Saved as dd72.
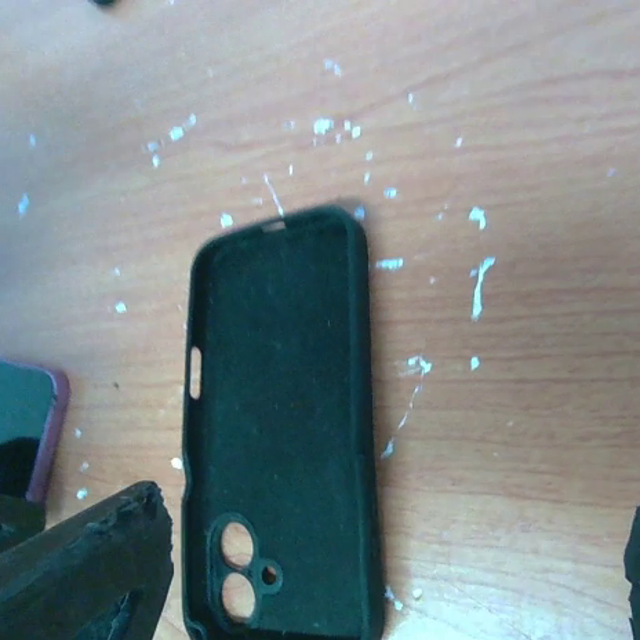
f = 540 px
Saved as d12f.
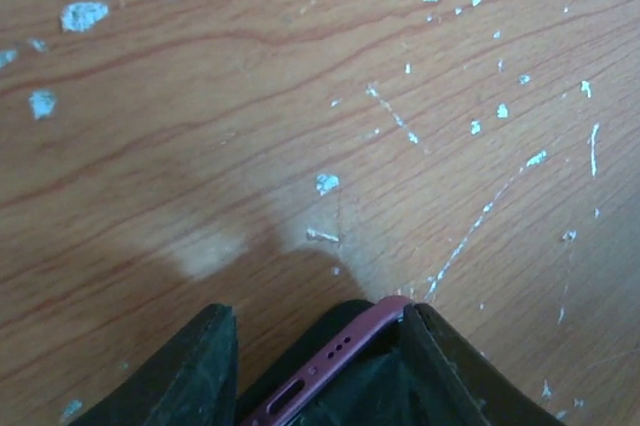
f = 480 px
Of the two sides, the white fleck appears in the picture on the left.
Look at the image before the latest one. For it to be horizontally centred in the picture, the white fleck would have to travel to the left.
